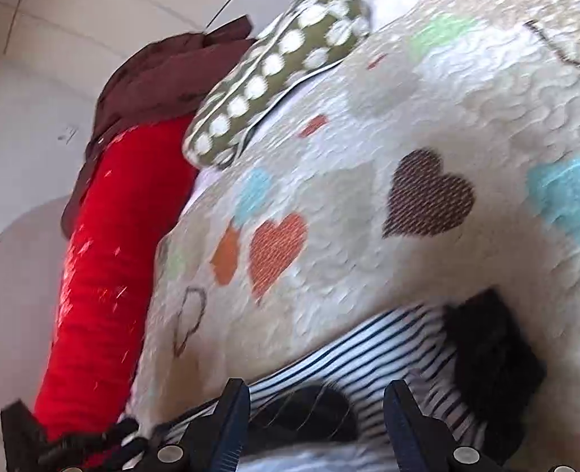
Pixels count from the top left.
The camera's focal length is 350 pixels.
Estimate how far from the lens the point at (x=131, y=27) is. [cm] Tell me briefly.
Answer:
169.3 cm, roughly.
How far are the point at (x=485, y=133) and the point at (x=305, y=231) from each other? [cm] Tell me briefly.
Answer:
~18.1 cm
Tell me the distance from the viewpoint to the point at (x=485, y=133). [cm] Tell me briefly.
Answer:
About 20.2 cm from the camera.
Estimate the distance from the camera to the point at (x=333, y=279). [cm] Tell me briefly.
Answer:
It's 26.5 cm away.
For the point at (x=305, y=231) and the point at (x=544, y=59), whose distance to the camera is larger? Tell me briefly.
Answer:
I'd go with the point at (x=305, y=231).
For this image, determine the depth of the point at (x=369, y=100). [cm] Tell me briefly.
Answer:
About 34.0 cm from the camera.
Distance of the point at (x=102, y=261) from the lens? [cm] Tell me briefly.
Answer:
Looks like 62.3 cm.
